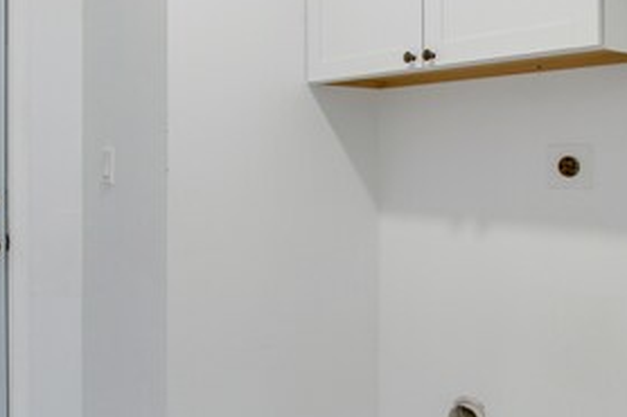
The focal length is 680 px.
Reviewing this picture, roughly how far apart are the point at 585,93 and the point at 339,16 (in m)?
0.73

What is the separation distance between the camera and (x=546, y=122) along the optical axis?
2.02 metres

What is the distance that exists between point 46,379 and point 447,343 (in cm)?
141

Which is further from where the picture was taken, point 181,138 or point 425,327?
point 425,327

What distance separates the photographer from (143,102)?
6.74 ft

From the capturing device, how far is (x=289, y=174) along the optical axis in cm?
223

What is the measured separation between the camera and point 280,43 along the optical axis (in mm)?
2191

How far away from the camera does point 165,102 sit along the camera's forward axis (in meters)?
1.95

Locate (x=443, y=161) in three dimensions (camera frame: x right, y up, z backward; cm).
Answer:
(41, 16, -228)

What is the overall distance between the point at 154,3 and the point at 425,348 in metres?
1.43

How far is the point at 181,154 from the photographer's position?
6.50 ft

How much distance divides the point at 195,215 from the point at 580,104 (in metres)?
1.12

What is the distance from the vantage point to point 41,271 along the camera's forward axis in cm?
237

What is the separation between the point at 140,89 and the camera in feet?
6.77

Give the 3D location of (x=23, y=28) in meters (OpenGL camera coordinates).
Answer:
(-1.03, 0.64, -2.25)

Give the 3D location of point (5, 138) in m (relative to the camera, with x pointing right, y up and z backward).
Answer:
(-1.09, 0.25, -2.26)

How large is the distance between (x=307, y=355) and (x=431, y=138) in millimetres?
831

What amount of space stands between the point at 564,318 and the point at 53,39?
1.90 meters

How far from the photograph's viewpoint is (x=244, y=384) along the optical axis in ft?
7.12
